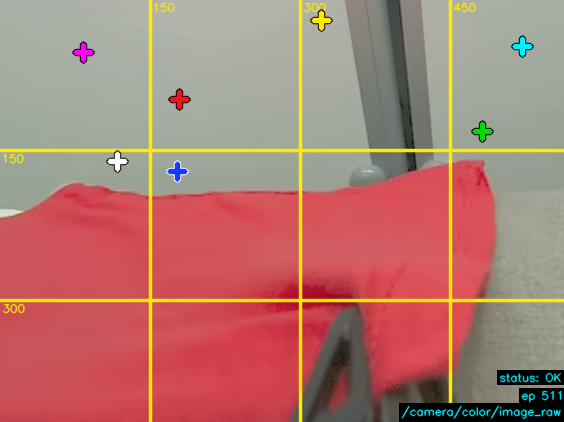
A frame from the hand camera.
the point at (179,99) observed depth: 668 millimeters
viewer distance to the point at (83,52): 670 millimeters
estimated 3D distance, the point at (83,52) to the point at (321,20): 238 millimeters
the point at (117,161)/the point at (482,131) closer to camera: the point at (482,131)
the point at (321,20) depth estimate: 591 millimeters
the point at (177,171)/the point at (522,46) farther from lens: the point at (177,171)
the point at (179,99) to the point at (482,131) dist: 297 millimeters
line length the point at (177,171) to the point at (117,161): 67 millimeters
